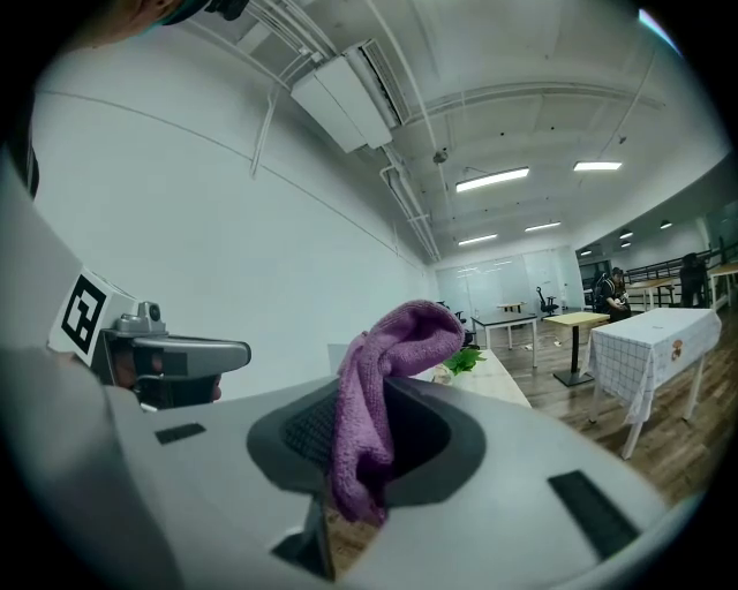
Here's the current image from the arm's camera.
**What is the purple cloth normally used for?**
A cloth like this is normally used for wiping or drying things.

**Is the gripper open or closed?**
The gripper looks closed on the purple cloth.

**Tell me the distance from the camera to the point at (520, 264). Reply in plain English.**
Measured from the camera, the point at (520, 264) is 4.22 m away.

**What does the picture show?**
A fisheye view from a gripper with a purple cloth at its jaws, in a large white room with tables, chairs and a couple of people in the background.

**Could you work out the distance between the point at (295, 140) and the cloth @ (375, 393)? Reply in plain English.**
Taking depth into account, the point at (295, 140) and the cloth @ (375, 393) are 1.93 m apart.

